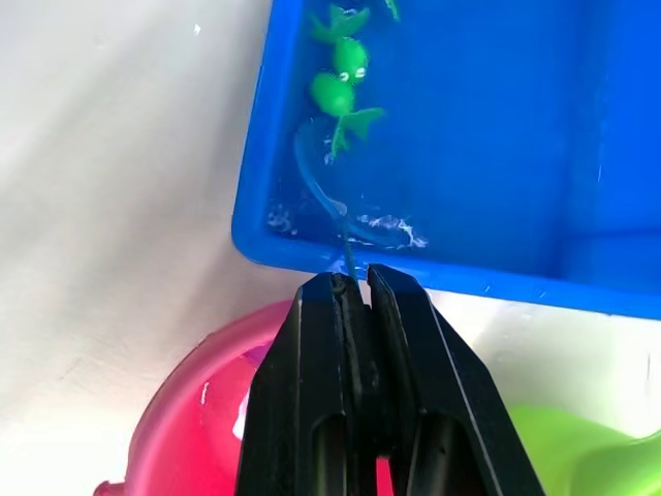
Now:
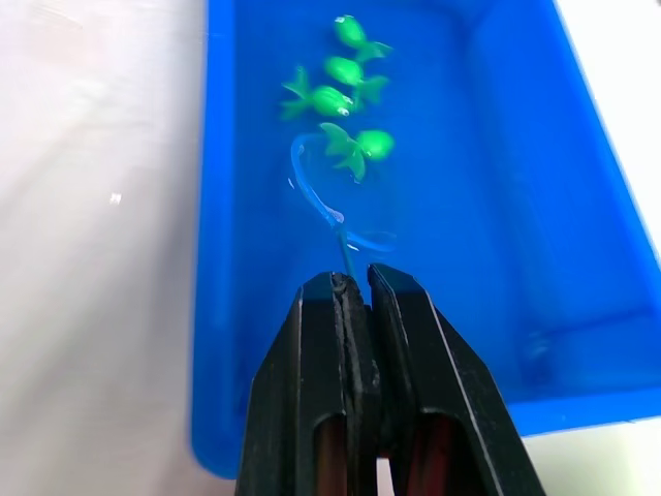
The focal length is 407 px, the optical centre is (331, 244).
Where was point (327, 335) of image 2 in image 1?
on the gripper
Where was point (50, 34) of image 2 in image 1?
out of view
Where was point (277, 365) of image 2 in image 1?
on the gripper
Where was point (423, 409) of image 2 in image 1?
on the gripper
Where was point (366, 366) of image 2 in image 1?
on the gripper
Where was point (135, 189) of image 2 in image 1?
out of view
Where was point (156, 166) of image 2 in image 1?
out of view
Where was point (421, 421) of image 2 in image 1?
on the gripper
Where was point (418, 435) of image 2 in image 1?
on the gripper
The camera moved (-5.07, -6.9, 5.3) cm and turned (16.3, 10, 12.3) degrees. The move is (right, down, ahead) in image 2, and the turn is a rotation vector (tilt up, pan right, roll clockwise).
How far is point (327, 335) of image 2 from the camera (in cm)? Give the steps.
Match in image 1: it moves with the camera, so can't triangulate
Depth ≈ 6.5 cm
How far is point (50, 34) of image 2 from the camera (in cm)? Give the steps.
Match in image 1: out of view, so can't triangulate
Depth ≈ 19.5 cm
